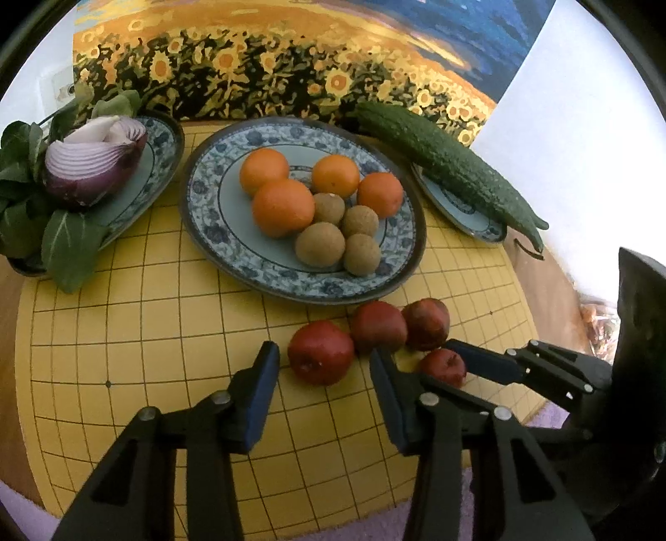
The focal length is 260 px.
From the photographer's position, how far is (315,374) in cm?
10.9

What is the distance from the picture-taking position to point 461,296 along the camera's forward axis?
0.616ft

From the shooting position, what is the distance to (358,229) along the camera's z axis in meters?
0.152

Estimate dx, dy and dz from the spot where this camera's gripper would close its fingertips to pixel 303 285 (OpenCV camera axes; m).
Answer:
(-0.010, -0.034, 0.006)

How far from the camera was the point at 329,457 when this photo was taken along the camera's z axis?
4.40 inches

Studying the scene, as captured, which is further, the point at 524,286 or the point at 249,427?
the point at 524,286

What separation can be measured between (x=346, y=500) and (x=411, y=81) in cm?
36.0

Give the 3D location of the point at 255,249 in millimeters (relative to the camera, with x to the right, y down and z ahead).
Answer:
(-38, -20, 143)

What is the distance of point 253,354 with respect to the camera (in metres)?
0.125

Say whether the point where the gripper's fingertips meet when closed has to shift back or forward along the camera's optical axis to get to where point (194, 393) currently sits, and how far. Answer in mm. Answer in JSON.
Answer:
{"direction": "back", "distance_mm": 24}

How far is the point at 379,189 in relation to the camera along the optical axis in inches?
6.23

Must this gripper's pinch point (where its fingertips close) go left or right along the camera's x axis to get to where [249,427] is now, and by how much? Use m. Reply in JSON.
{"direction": "left", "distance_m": 0.021}

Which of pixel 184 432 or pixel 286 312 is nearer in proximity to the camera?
pixel 184 432

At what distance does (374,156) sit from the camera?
0.206 meters

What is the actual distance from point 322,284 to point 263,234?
47 mm

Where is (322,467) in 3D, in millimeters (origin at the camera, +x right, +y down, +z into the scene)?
(0, 95, 108)

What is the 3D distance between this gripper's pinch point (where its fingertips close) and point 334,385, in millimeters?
21

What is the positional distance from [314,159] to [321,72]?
99mm

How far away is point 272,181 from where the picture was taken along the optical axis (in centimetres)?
13.1

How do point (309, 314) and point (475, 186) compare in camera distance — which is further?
point (475, 186)

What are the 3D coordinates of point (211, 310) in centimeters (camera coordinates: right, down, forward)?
(-5.9, 1.4, 12.7)

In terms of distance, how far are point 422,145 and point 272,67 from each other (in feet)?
0.515

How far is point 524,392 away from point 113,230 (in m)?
0.346

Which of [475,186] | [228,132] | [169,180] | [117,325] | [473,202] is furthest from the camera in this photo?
[473,202]

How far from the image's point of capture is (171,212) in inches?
5.64

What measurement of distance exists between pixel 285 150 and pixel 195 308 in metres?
0.146

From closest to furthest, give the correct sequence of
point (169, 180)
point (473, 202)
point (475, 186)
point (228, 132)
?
point (169, 180)
point (228, 132)
point (475, 186)
point (473, 202)
